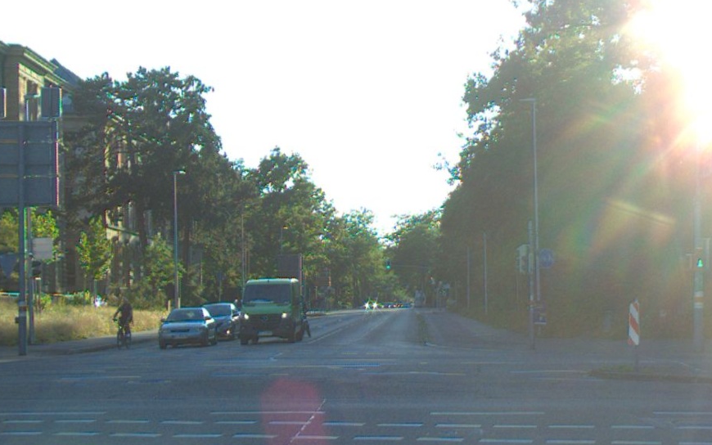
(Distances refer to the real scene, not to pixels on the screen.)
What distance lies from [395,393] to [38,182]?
24.6 metres

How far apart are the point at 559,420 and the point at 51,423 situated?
650 cm

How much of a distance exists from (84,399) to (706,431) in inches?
402

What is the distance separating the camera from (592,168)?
1778 inches

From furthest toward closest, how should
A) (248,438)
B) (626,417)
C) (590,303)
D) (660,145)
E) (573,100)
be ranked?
(573,100) > (590,303) > (660,145) > (626,417) > (248,438)

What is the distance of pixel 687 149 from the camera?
44121mm

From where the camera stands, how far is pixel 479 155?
53877mm

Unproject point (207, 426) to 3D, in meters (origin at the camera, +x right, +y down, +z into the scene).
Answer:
(-1.81, 2.38, 16.26)

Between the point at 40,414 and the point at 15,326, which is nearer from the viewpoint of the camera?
the point at 40,414

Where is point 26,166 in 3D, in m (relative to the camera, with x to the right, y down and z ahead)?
(-10.38, -1.65, 42.94)

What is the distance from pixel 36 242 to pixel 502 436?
37.5 meters

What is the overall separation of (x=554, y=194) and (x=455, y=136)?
19.4 feet

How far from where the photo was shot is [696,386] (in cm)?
2237

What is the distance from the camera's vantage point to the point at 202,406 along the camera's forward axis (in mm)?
19355

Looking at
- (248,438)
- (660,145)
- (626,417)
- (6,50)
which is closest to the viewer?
(248,438)

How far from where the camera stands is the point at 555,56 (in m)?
52.0

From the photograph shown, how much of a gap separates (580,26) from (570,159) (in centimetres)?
510

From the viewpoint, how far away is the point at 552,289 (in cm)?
4923

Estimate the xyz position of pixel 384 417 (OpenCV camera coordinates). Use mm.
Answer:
(370, 2421, 17159)

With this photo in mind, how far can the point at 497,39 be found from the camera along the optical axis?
55942 millimetres

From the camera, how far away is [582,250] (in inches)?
1866

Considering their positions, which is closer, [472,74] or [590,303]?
[590,303]

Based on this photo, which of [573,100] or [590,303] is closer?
[590,303]
